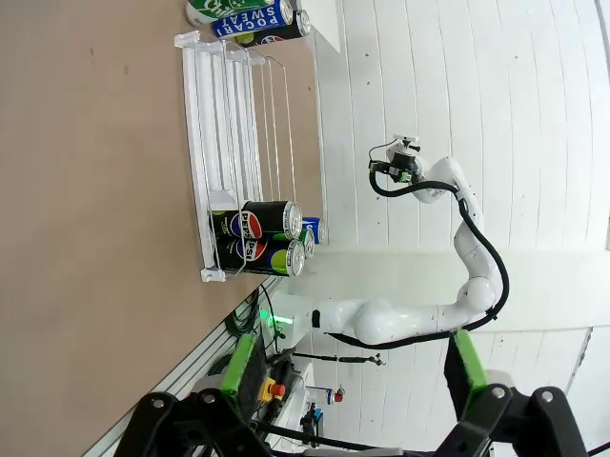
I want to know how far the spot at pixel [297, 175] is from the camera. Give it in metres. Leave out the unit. 0.925
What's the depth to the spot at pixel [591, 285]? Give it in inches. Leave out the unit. 69.0
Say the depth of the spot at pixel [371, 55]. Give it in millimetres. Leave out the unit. 1806
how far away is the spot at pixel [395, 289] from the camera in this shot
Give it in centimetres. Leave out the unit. 214.7
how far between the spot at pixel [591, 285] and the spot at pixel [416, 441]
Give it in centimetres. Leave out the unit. 189.4
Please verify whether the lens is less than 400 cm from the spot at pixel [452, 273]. yes
